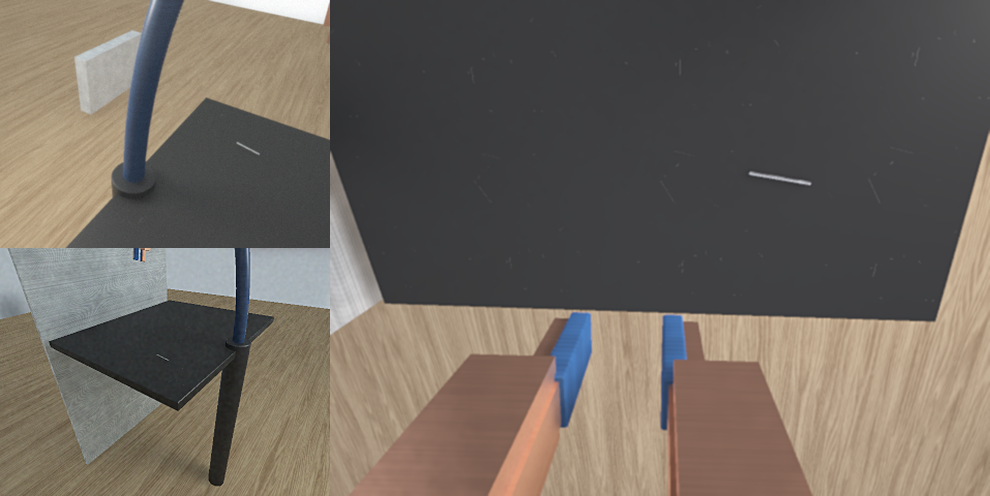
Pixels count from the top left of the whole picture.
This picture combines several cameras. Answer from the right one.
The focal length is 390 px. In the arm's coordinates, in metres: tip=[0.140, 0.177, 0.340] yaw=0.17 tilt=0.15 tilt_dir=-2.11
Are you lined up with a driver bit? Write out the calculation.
Driver bit: at (778, 178)
Spot straight below the gripper: (682, 158)
Offset right in the image ~ 0.095 m
Offset up in the image ~ -0.014 m
Image right, in the arm's axes = (cos(yaw), sin(yaw)) = (cos(0.17), sin(0.17)) = (0.986, 0.169)
Image up, in the arm's axes = (-sin(yaw), cos(yaw)) = (-0.169, 0.986)
Move = offset right * image right + offset up * image up = 0.095 * (0.986, 0.169) + (-0.014) * (-0.169, 0.986) = (0.096, 0.002) m
Goal = tip + move = (0.140, 0.177) + (0.096, 0.002) = (0.236, 0.179) m
Distance to move = sqrt(0.096**2 + 0.002**2) = 0.096 m
Lined up (within 0.02 m)? 0.096 >= 0.02, so no
